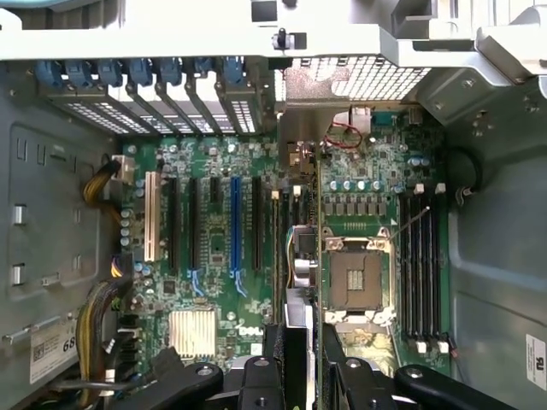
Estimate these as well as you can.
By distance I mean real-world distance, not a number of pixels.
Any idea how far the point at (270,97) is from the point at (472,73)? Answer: 14 centimeters
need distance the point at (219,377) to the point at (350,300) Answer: 25 centimeters
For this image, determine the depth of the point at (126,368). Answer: 32 centimeters
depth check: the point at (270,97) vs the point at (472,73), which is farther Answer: the point at (270,97)
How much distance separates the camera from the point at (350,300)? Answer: 33 centimeters
